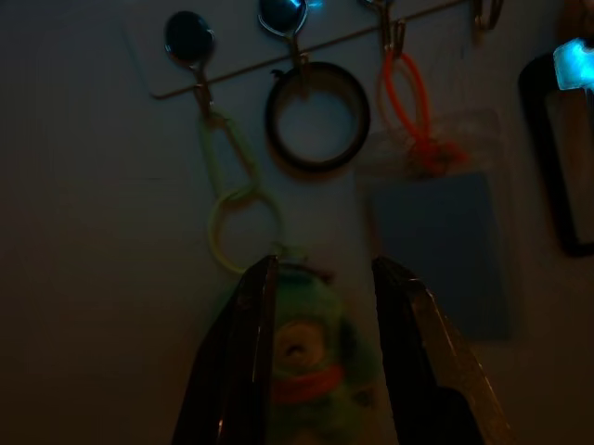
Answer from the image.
Prompt: Length of the straight line joining the spot at (279, 32) and the spot at (290, 74), in cm?
Response: 1.7 centimeters

Prompt: Length of the straight line joining the spot at (251, 22) and the spot at (455, 59), in cm?
Response: 8.8 centimeters

Prompt: Length of the straight line joining the spot at (290, 58) and the spot at (322, 111), in cm?
Response: 2.6 centimeters

Prompt: What distance is the spot at (279, 32) from the camera at, in cm?
Response: 15.8 centimeters

Prompt: Depth estimate for the spot at (251, 22), please. Measure in cm.
Response: 15.7 centimeters

Prompt: What's the camera's distance to the spot at (290, 58), in cm?
Response: 16.0 centimeters

